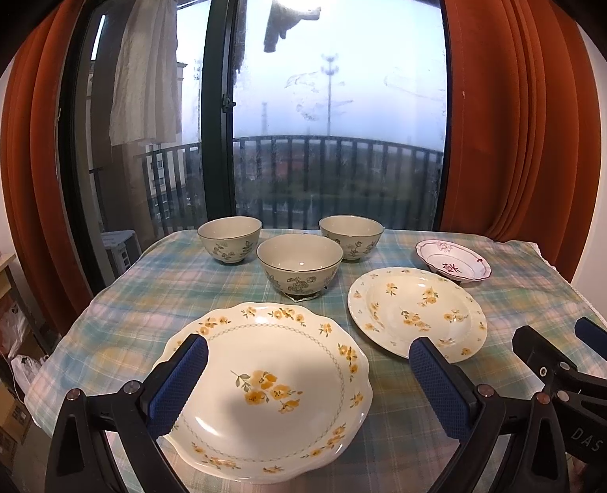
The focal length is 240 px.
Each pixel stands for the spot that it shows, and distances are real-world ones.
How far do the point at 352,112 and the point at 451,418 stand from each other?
0.765 metres

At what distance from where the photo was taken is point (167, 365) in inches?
2.91

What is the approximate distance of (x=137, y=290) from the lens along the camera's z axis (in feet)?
1.183

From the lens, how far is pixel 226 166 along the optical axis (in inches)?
27.60

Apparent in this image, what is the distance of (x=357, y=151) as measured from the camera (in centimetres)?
70.7

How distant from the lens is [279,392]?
0.207m

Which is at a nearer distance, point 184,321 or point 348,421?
point 348,421

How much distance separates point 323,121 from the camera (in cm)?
67.0

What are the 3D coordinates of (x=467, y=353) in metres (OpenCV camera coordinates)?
(0.186, 0.117, 0.208)

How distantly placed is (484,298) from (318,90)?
0.693 m

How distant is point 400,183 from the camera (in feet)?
2.439

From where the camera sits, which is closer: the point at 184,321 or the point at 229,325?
the point at 229,325

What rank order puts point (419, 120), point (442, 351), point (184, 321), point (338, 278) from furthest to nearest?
point (419, 120) > point (338, 278) > point (184, 321) > point (442, 351)

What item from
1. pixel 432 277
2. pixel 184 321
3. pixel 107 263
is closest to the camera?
pixel 184 321

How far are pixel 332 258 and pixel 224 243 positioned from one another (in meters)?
0.182

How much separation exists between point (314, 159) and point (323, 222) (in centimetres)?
33.0

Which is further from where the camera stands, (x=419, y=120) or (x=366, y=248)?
(x=419, y=120)

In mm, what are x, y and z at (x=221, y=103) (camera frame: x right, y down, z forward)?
(-238, -425, 593)

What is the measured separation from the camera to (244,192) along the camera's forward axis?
78.2 centimetres

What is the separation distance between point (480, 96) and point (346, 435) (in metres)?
0.784

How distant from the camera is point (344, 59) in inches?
22.59

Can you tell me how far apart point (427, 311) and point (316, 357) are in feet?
0.622

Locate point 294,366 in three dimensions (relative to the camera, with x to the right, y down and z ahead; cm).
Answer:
(-1.0, 12.7, 23.6)
